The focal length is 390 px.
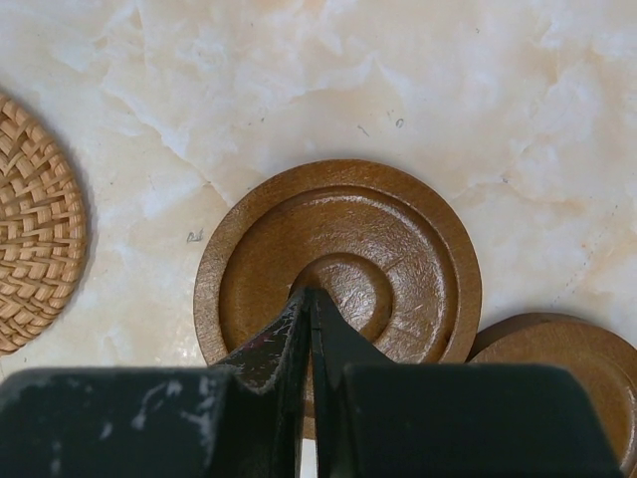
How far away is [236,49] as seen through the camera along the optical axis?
0.457 feet

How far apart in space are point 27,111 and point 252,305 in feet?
0.342

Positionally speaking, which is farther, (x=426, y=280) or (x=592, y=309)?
(x=592, y=309)

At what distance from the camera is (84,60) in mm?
135

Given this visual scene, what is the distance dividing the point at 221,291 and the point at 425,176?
90mm

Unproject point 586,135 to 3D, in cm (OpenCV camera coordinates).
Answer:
(11.0, -4.4, 15.8)

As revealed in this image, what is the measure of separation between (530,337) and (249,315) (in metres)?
0.113

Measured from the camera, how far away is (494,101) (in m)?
0.152

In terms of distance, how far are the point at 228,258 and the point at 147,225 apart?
3.4 cm

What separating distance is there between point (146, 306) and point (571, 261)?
176 mm

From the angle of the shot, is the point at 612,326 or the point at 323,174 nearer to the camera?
the point at 323,174

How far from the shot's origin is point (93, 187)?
0.463 ft

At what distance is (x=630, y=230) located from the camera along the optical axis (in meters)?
0.166

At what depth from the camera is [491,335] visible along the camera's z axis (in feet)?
0.524

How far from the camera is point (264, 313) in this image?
0.485 feet

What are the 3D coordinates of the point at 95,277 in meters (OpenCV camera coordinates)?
(-0.084, 0.013, 0.146)

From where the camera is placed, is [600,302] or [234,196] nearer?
[234,196]

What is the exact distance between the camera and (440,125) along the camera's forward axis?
0.496 ft

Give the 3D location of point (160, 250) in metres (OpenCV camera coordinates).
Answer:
(-0.060, 0.003, 0.147)

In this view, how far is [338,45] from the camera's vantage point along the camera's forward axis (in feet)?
0.468

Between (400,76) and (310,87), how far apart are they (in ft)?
0.114
